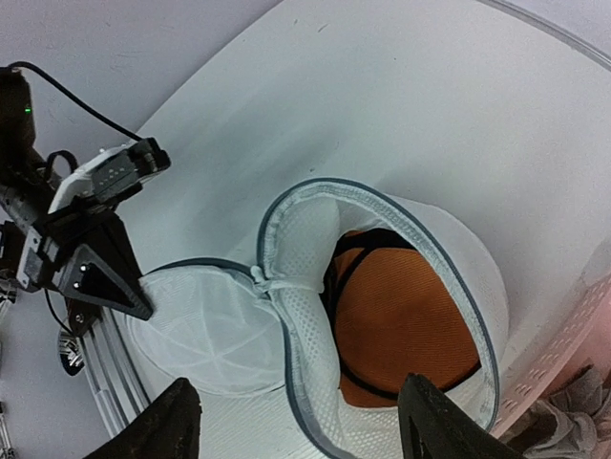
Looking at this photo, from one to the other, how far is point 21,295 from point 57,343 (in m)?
0.251

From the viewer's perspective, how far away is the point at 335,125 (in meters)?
0.366

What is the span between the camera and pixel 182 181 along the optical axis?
0.435 m

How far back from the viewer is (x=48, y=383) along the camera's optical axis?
0.413m

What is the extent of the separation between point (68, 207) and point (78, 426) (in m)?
0.389

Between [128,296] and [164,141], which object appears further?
[164,141]

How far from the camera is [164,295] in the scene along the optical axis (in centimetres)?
22.7

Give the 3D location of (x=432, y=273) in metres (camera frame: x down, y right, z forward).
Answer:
(0.032, 0.101, 0.233)

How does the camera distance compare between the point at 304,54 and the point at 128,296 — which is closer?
the point at 128,296

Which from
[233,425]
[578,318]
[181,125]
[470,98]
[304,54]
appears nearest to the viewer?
[578,318]

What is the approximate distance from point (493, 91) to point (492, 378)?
0.309 meters

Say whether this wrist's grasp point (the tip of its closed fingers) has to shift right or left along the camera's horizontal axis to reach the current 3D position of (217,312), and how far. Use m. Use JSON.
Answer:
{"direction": "left", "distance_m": 0.059}

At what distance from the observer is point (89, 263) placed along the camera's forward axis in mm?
209

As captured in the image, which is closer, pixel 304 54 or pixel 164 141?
pixel 304 54

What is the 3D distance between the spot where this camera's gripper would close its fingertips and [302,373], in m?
0.100

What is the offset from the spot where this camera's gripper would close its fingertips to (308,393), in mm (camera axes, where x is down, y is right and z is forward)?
(47, 5, 88)

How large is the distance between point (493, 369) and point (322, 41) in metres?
0.462

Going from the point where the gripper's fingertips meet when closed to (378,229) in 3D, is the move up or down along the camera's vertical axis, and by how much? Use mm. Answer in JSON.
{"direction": "up", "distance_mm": 52}

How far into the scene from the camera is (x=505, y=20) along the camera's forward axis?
12.90 inches

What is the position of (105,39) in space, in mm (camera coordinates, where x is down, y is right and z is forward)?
(-310, -315, 407)

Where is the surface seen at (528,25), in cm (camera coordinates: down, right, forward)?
(-28.2, 31.6, 31.2)

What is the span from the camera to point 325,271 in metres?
0.226

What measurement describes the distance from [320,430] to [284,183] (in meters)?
0.263

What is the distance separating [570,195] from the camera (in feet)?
0.784

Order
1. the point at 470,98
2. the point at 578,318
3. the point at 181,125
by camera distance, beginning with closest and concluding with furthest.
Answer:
the point at 578,318, the point at 470,98, the point at 181,125

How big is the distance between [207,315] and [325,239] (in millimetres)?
100

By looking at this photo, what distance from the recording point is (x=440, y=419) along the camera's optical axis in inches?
2.58
